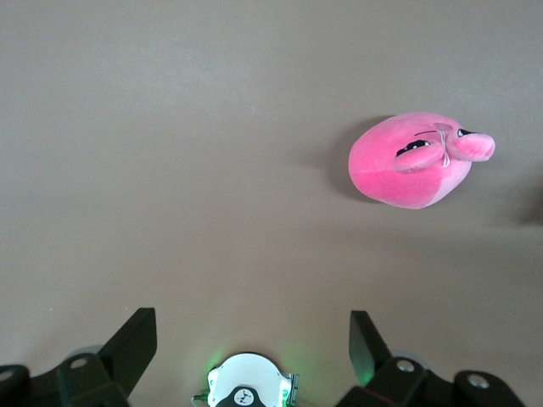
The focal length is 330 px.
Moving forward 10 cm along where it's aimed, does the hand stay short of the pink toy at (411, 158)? Yes
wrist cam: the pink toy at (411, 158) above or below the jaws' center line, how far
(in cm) Up by 10.0 cm
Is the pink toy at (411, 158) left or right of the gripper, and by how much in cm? Right by 17.8 cm
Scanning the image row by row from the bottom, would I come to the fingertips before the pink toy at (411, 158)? Yes
